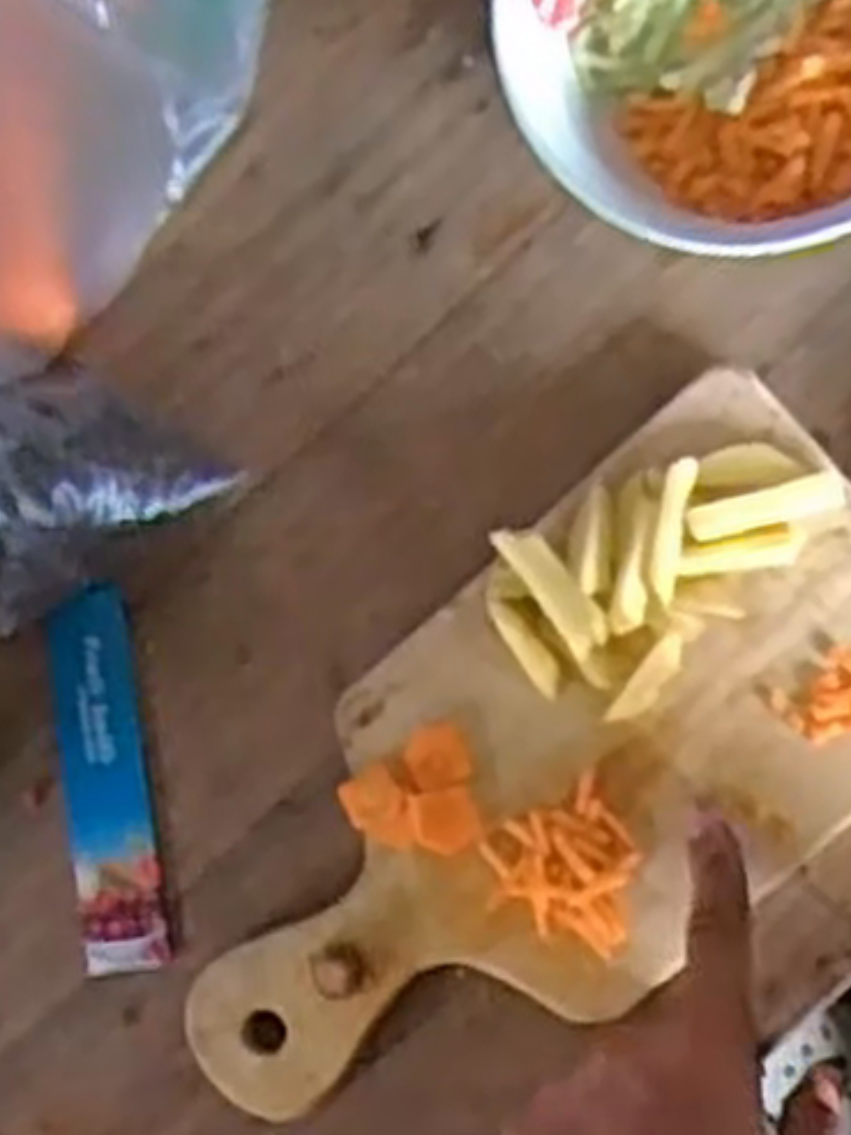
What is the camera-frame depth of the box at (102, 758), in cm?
62.9
